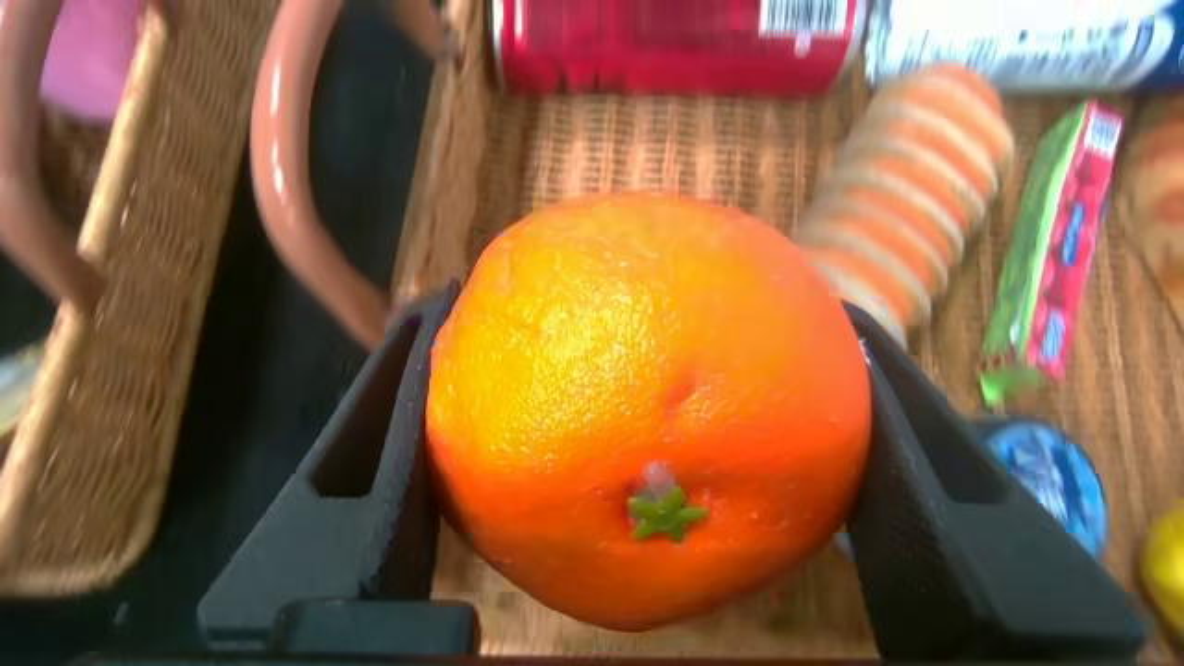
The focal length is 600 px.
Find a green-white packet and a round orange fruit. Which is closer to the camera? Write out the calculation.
Green-white packet: pixel (1046, 222), depth ≈ 24.5 cm
Round orange fruit: pixel (648, 409), depth ≈ 7.9 cm
Depths: 7.9 < 24.5
Closer to the camera: round orange fruit
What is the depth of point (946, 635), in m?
0.074
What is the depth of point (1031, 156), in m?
0.279
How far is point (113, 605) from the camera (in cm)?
22.3
